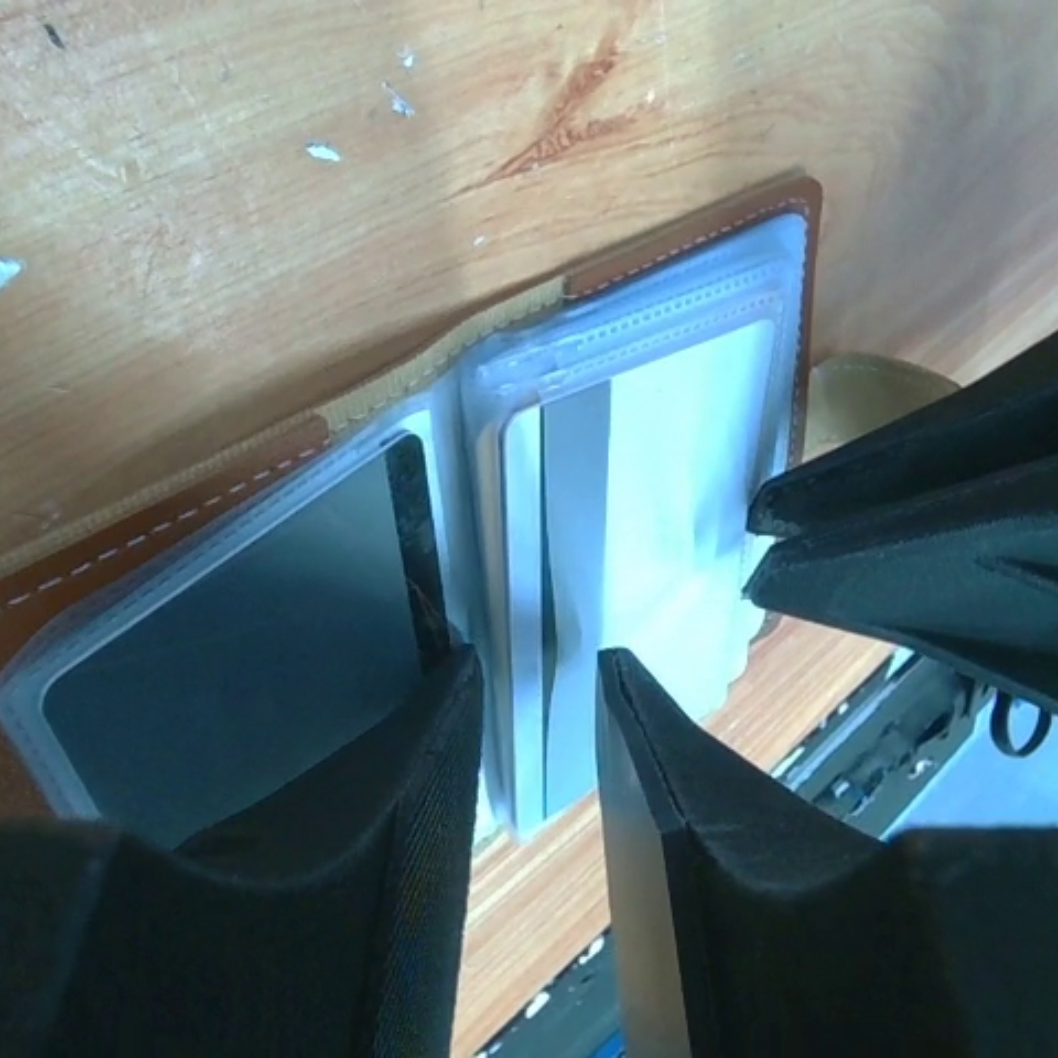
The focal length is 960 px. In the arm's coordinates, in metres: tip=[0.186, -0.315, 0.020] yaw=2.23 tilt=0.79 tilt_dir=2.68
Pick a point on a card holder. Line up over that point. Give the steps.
Card holder: pixel (497, 505)
Going straight down, the gripper lands at: (519, 647)
Gap right in the picture ≈ -0.003 m
Gap up in the picture ≈ 0.026 m
Picture right, in the arm's axes = (cos(yaw), sin(yaw)) = (cos(2.23), sin(2.23)) = (-0.612, 0.790)
Picture up, in the arm's axes = (-sin(yaw), cos(yaw)) = (-0.790, -0.612)
Move = gap right · picture right + gap up · picture up = -0.003 · (-0.612, 0.790) + 0.026 · (-0.790, -0.612) = (-0.019, -0.018) m
New position = tip + move = (0.186, -0.315) + (-0.019, -0.018) = (0.167, -0.333) m
Distance to move = √((-0.019)² + (-0.018)²) = 0.026 m
Lined up already (within 0.02 m)? 0.026 ≥ 0.02, so no
